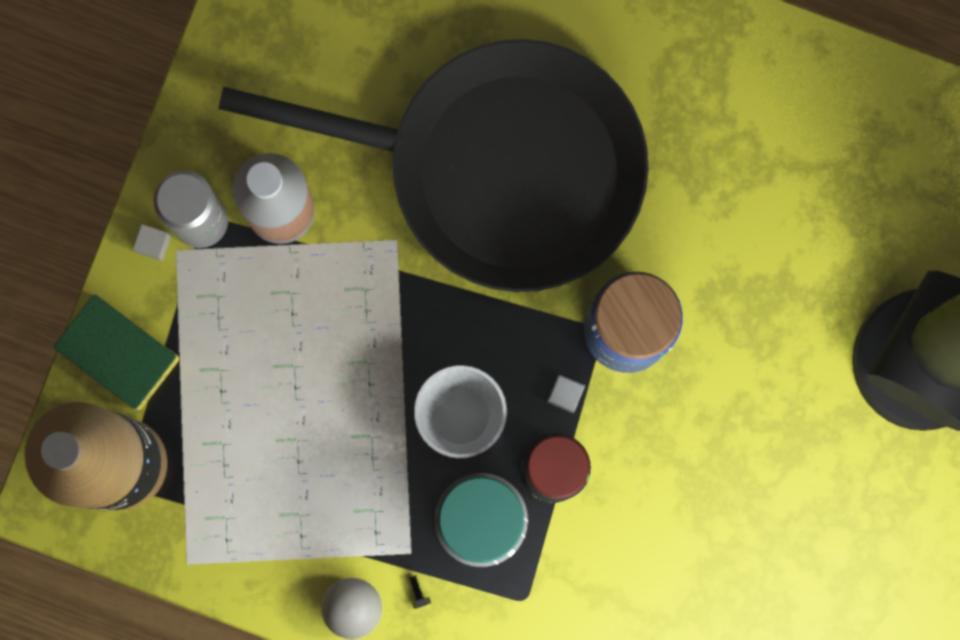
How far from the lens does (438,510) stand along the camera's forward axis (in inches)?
76.57

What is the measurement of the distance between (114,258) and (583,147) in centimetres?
45.9

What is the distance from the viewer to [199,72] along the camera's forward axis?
211.7 centimetres

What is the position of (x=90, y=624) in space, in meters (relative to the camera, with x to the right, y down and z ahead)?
(-0.477, 0.373, 2.702)

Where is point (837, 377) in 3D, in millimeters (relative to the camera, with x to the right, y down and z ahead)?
(339, 54, 2092)

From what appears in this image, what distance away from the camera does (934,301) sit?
195.0 cm

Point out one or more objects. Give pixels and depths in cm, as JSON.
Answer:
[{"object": "jar", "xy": [633, 322], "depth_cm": 195.3}, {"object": "ball", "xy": [351, 608], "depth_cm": 201.1}]

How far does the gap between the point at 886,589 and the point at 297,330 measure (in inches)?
23.85

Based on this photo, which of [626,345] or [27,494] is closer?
[626,345]

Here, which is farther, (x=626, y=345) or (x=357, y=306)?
(x=357, y=306)

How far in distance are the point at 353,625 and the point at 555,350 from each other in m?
0.32

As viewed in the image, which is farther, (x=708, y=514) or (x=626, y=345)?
(x=708, y=514)

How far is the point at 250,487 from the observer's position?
2077mm

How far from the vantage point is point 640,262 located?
6.895ft

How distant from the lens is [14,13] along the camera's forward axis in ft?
9.11

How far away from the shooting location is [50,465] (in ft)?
5.80

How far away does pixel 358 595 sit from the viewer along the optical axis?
2.02 m

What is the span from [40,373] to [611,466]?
93.5 cm
